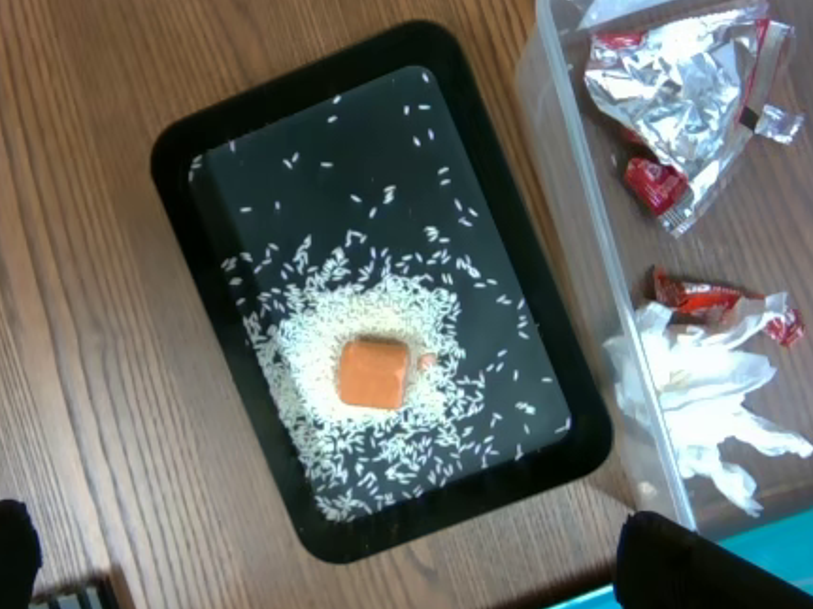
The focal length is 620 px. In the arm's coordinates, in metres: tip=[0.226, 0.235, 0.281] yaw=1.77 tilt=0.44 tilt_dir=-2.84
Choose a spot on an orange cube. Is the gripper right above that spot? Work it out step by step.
Orange cube: pixel (372, 372)
Going straight down, the gripper lands at: (346, 369)
Error right in the picture ≈ 0.015 m
Error up in the picture ≈ -0.001 m
Picture right, in the arm's axes = (cos(yaw), sin(yaw)) = (cos(1.77), sin(1.77)) = (-0.198, 0.980)
Picture up, in the arm's axes = (-sin(yaw), cos(yaw)) = (-0.980, -0.198)
Move = error right × picture right + error up × picture up = 0.015 × (-0.198, 0.980) + (-0.001) × (-0.980, -0.198) = (-0.002, 0.015) m
New position = tip + move = (0.226, 0.235) + (-0.002, 0.015) = (0.224, 0.250) m
Length of the move = √((-0.002)² + 0.015²) = 0.015 m
Lined up (within 0.02 m)? 0.015 < 0.02, so yes
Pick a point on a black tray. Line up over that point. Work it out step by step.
Black tray: pixel (515, 487)
Going straight down, the gripper lands at: (346, 369)
Error right in the picture ≈ 0.104 m
Error up in the picture ≈ -0.072 m
Picture right, in the arm's axes = (cos(yaw), sin(yaw)) = (cos(1.77), sin(1.77)) = (-0.198, 0.980)
Picture up, in the arm's axes = (-sin(yaw), cos(yaw)) = (-0.980, -0.198)
Move = error right × picture right + error up × picture up = 0.104 × (-0.198, 0.980) + (-0.072) × (-0.980, -0.198) = (0.050, 0.116) m
New position = tip + move = (0.226, 0.235) + (0.050, 0.116) = (0.276, 0.351) m
Length of the move = √(0.050² + 0.116²) = 0.126 m
Already lined up (within 0.02 m)? 0.126 ≥ 0.02, so no
